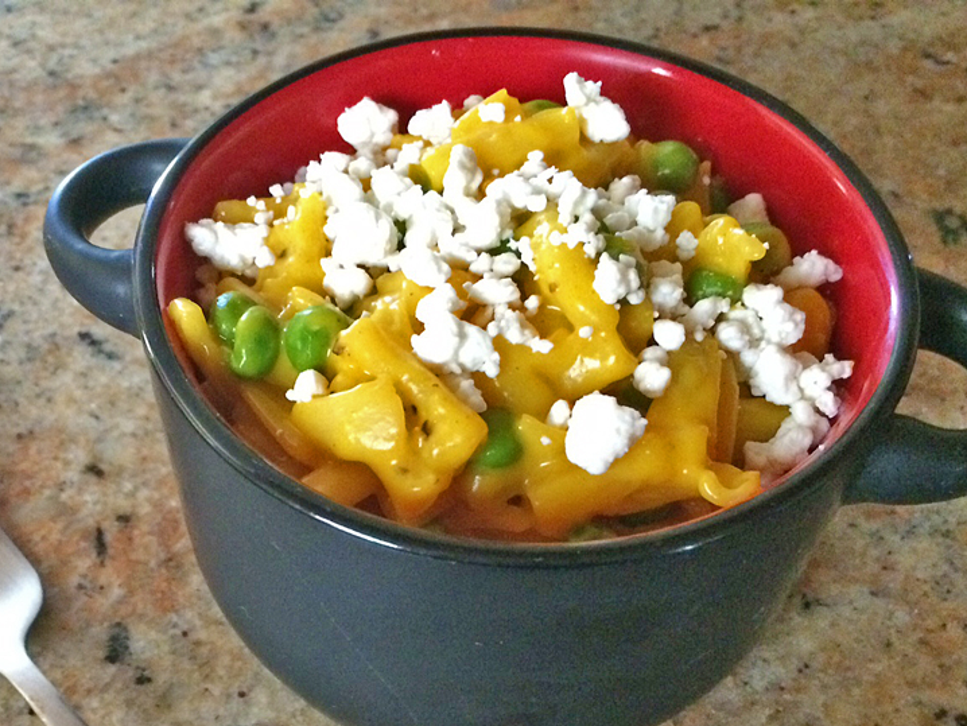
How long is the mug rim near [476, 544], measured along its longest visible side?
[A] 20 centimeters [B] 11 centimeters [C] 37 centimeters
Answer: B
Quick question, how long is the food in mug near [516, 322]?
[A] 11 centimeters [B] 5 centimeters
Answer: A
